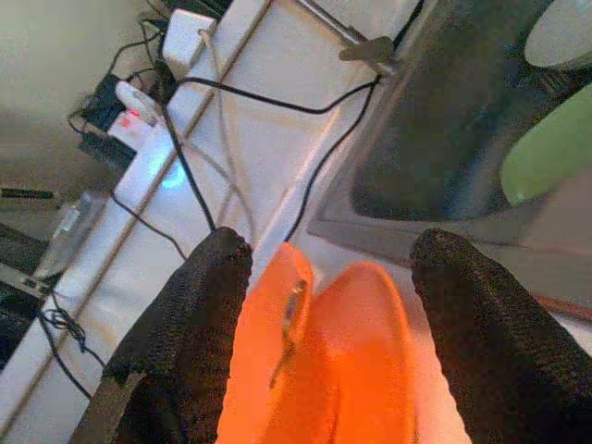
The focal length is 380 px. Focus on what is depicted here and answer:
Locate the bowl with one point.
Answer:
(278,314)

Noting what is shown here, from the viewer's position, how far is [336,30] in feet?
1.72

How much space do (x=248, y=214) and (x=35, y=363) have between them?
341 mm

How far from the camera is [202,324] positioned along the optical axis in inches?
2.74

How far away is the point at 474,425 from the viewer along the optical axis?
2.88 inches

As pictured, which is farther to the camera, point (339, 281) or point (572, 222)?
point (339, 281)

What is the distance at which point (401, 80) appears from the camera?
1.646ft

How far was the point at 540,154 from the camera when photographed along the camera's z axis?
1.409ft

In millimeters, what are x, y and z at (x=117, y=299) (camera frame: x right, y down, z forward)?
(-252, 104, 519)

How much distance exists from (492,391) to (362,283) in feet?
0.60

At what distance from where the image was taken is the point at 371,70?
0.56 m

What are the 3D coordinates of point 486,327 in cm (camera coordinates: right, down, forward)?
(3.5, 1.9, 7.0)

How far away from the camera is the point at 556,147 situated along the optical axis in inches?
16.38

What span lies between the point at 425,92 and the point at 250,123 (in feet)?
0.80

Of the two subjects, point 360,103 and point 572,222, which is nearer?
point 572,222

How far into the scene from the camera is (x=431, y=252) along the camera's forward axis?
92 mm

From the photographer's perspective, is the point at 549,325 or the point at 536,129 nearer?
the point at 549,325

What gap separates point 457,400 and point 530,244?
10.2 cm
